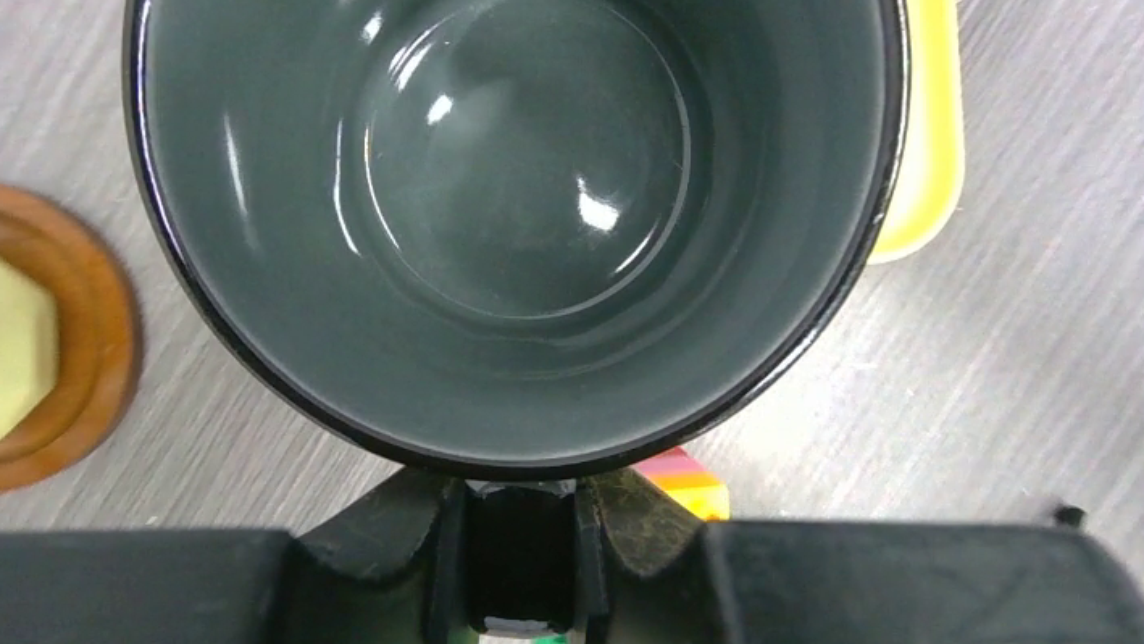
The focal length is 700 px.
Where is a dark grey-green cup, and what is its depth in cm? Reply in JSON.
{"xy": [515, 158], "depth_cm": 14.6}
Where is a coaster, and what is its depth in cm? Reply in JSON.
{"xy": [2, 217], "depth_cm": 23.5}
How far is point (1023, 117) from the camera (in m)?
0.27
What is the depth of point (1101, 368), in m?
0.28
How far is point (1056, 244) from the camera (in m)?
0.28
